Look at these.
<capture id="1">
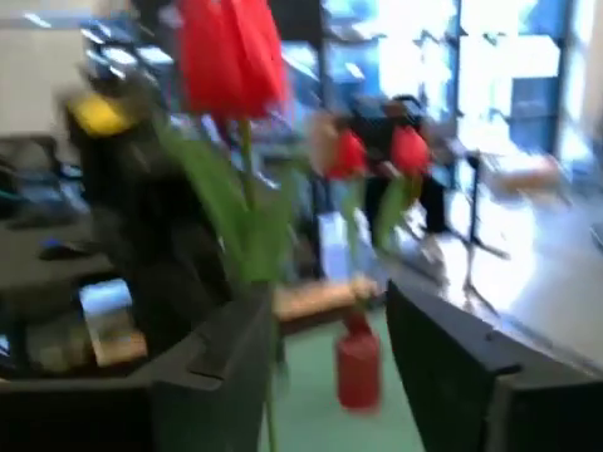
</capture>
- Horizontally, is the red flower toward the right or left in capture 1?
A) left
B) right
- B) right
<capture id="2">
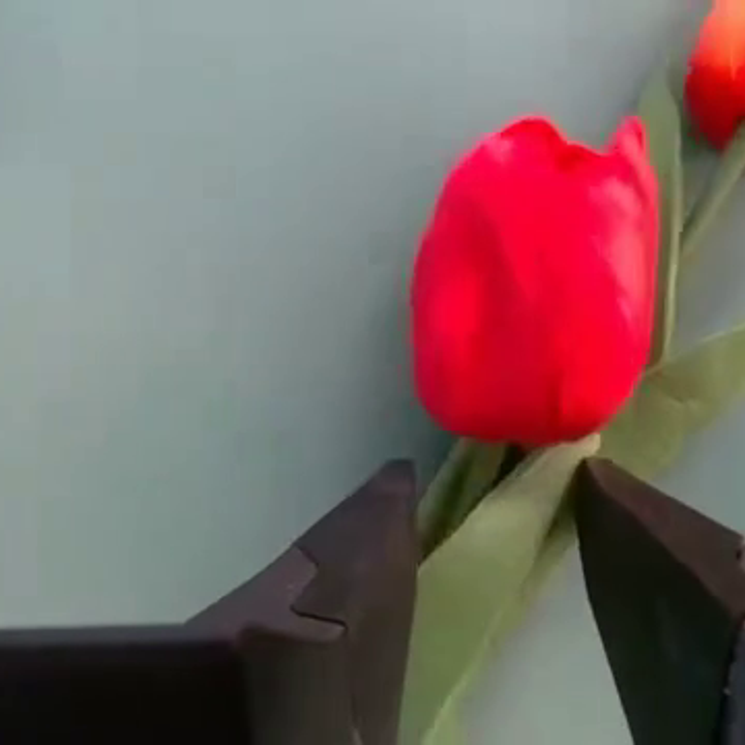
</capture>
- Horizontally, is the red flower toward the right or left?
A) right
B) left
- A) right
